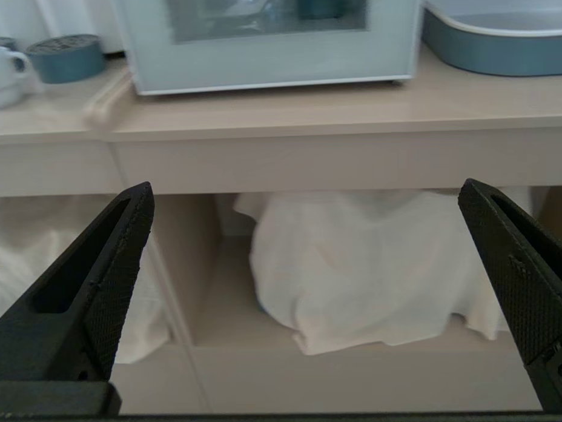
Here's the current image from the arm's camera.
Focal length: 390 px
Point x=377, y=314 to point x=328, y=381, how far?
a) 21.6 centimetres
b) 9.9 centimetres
a)
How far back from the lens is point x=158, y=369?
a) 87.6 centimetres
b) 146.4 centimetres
a)
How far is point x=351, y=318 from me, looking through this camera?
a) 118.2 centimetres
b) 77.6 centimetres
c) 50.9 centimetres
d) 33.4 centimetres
b)
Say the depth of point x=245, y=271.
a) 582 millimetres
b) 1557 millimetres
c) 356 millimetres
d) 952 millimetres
d)
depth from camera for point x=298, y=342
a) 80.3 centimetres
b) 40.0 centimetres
a)
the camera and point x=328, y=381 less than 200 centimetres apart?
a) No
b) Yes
b)
